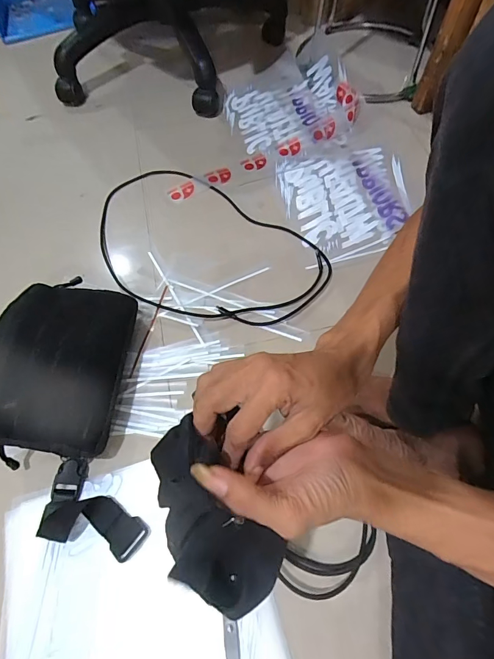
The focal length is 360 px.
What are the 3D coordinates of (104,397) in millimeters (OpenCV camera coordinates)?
(-194, 92, 494)

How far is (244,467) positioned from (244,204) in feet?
1.882

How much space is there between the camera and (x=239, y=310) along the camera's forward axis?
59.9cm

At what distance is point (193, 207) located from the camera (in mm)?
721

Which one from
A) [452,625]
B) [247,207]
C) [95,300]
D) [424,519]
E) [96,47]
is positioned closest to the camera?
[424,519]

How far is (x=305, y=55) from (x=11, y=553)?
120.3 centimetres

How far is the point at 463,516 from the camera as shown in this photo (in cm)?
24.7

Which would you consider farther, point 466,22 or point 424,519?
point 466,22

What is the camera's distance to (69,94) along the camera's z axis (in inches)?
36.30

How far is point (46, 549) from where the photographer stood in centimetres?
44.8

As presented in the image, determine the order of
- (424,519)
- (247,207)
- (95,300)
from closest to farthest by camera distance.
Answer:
(424,519) < (95,300) < (247,207)

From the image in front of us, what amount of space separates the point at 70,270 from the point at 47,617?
0.550m

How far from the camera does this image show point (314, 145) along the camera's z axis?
2.632 ft

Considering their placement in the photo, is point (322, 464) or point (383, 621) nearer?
point (322, 464)

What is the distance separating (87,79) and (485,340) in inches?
56.77

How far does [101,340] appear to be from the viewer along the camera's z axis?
52.3 centimetres

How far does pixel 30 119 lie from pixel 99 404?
929mm

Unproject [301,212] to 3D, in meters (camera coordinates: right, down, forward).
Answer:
(0.106, -0.227, 0.709)

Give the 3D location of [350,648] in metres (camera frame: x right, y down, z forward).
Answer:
(0.108, 0.334, 0.386)

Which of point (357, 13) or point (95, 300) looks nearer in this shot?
point (95, 300)

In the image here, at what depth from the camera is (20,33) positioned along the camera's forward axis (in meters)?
1.438

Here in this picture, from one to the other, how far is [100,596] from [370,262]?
61.7 centimetres

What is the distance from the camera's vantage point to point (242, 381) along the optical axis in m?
0.271
